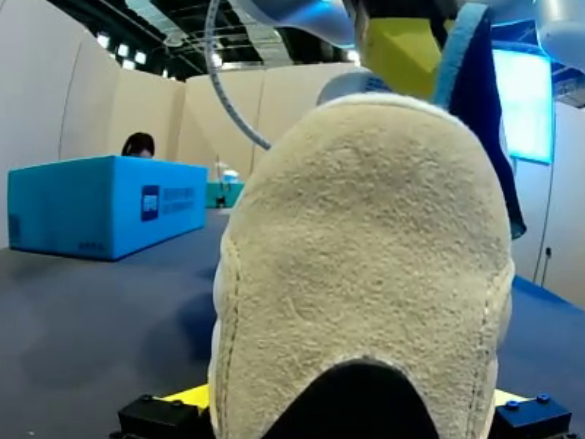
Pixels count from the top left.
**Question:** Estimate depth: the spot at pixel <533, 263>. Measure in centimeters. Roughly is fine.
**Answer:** Around 181 cm.

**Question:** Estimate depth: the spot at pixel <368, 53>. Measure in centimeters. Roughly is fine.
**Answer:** Around 9 cm.

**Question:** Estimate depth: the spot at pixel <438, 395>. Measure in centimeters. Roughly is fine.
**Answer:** Around 5 cm.

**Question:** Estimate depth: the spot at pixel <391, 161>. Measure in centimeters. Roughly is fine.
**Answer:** Around 6 cm.

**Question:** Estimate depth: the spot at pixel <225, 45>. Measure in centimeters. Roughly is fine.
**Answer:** Around 458 cm.

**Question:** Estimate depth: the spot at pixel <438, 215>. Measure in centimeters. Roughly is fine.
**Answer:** Around 6 cm.

